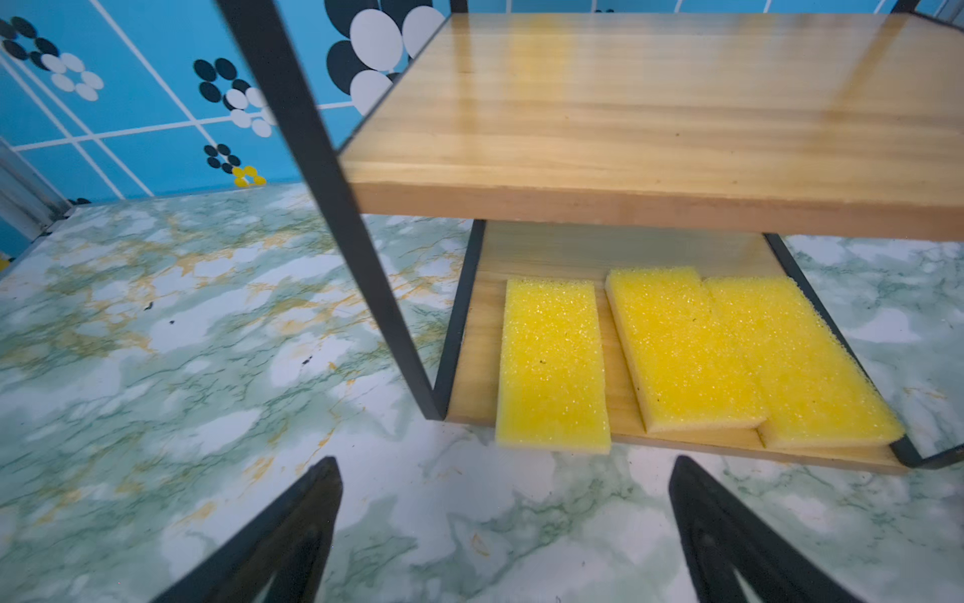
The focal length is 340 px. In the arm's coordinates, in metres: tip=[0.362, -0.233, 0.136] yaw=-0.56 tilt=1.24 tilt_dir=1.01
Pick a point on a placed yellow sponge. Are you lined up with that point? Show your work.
Placed yellow sponge: at (550, 415)
Spot straight below the gripper: (504, 554)
Gap right in the picture ≈ 0.028 m
Gap up in the picture ≈ 0.057 m
Picture right, in the arm's axes = (cos(yaw), sin(yaw)) = (cos(-0.56), sin(-0.56)) = (0.847, -0.531)
Picture up, in the arm's axes = (-sin(yaw), cos(yaw)) = (0.531, 0.847)
Move = gap right × picture right + gap up × picture up = 0.028 × (0.847, -0.531) + 0.057 × (0.531, 0.847) = (0.054, 0.033) m
Goal = tip + move = (0.362, -0.233) + (0.054, 0.033) = (0.416, -0.200) m
Length of the move = √(0.054² + 0.033²) = 0.063 m
Lined up (within 0.02 m)? 0.063 ≥ 0.02, so no
